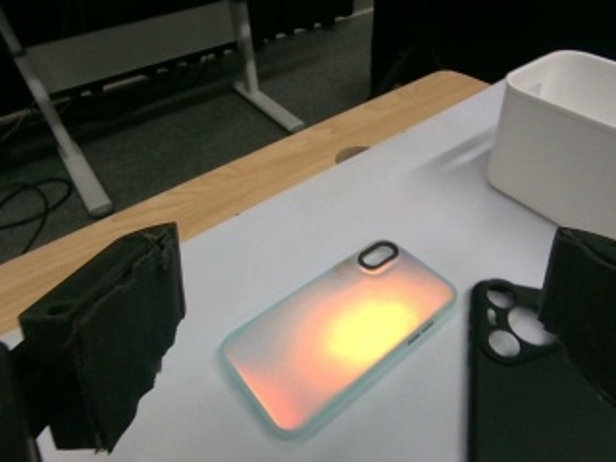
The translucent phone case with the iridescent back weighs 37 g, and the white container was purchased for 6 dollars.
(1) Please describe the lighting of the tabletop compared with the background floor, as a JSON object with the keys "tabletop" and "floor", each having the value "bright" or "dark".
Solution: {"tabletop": "bright", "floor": "dark"}
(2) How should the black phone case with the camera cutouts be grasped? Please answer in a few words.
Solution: Gently, by its outer edges.
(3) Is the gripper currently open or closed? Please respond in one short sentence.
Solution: The gripper is open.
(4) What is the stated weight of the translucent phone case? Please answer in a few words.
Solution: 37 g
